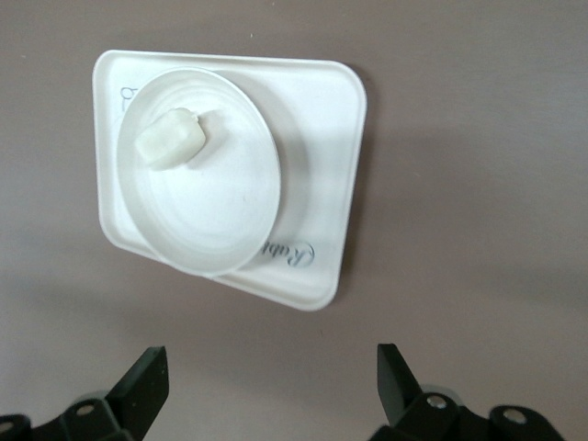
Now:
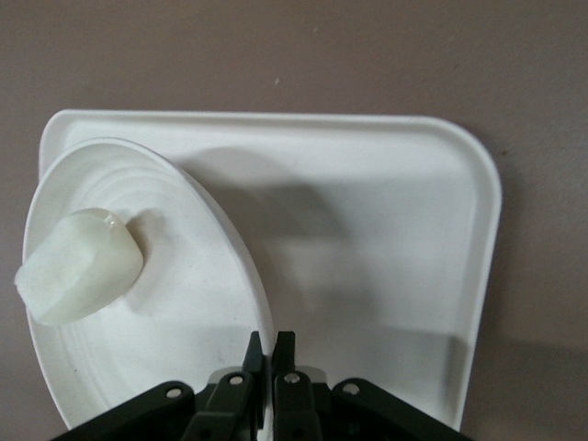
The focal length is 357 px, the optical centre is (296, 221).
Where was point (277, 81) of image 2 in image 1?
[252, 35]
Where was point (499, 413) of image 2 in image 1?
[365, 215]
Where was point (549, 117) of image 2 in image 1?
[388, 60]
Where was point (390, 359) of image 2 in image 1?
[314, 193]
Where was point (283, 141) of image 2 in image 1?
[256, 73]
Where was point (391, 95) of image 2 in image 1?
[315, 46]
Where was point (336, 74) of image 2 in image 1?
[286, 33]
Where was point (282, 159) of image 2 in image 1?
[256, 84]
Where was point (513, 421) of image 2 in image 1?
[371, 217]
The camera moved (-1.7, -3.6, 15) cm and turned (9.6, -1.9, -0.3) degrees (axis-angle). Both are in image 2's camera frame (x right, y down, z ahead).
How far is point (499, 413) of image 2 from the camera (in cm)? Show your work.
Same point in image 1: (365, 215)
Lens distortion: small
Without the rotation = (365, 215) rotated by (-9.6, 1.9, 0.3) degrees = (378, 276)
Shift in y = 276 - 413 = -137 px
Pixels from centre = 276 - 221 = 55 px
Depth = (focal length * move down - pixels from centre * move ahead) / shift = (357 * (-3.6) - 55 * 15) / (-137) = (-1285.2 - 825) / (-137) = -2110.2 / (-137) = 15.4 cm
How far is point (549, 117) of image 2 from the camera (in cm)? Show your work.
Same point in image 1: (388, 60)
Lens distortion: small
Without the rotation = (388, 60) rotated by (-9.6, 1.9, 0.3) degrees = (396, 127)
Shift in x = 396 - 549 = -153 px
Pixels from centre = 396 - 296 = 100 px
Depth = (focal length * move right - pixels from centre * move ahead) / shift = (357 * (-1.7) - 100 * 15) / (-153) = (-606.9 - 1500) / (-153) = -2106.9 / (-153) = 13.8 cm
